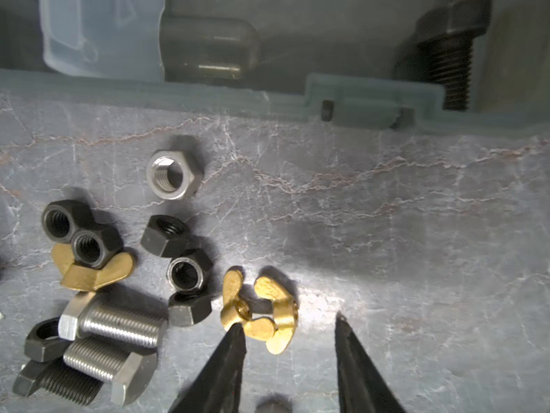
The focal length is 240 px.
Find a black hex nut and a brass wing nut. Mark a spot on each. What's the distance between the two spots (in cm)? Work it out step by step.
Black hex nut: at (68, 214), depth ≈ 12.9 cm
Brass wing nut: at (82, 278), depth ≈ 13.0 cm
Offset across the image ≈ 3.4 cm
Depth offset = 13.0 - 12.9 = 0.1 cm
Total distance = √(offset across the image² + depth offset²) = √(3.4² + 0.1²) = 3.4 cm
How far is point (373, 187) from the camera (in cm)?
12.2
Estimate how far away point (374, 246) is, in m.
0.126
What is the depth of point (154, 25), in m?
0.118
